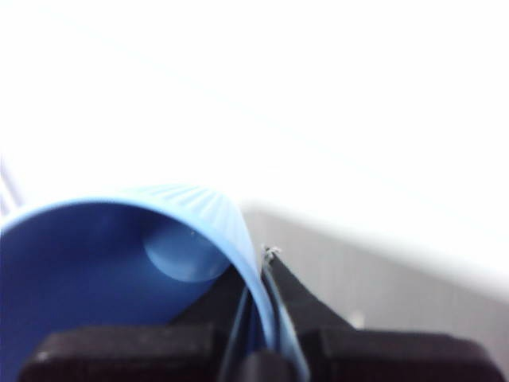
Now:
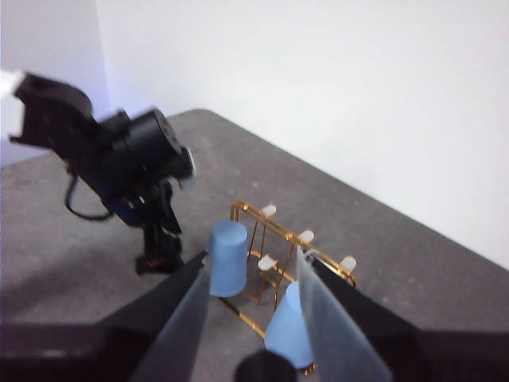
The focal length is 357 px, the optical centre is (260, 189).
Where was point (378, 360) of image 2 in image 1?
on the gripper
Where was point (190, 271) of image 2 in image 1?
on the gripper
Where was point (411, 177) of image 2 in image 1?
out of view
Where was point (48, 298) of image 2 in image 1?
out of view
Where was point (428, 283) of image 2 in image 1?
out of view
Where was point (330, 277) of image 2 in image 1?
on the gripper
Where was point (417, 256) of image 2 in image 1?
out of view
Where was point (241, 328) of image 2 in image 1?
out of view
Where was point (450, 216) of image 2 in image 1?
out of view
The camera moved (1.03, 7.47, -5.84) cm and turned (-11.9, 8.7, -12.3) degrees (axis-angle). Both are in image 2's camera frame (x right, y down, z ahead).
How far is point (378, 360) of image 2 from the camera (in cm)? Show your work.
In image 1: it moves with the camera, so can't triangulate
Depth by eye ≈ 7.0 cm
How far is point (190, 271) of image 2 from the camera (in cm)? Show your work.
In image 1: it moves with the camera, so can't triangulate
Depth by eye ≈ 10.8 cm
